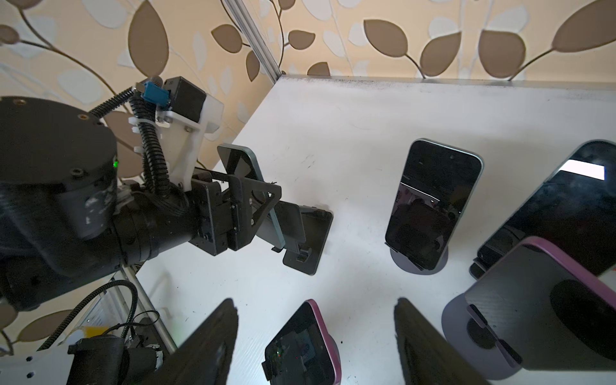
> If I flick the round grey stand located at [486, 360] sideways toward whichever left-or-right border of the image is farthest, does it go right or left?
A: left
B: right
A: left
> Would nudging the camera leftward bring the round grey stand located at [486, 360] closer to the middle of the view?
A: no
B: yes
A: no
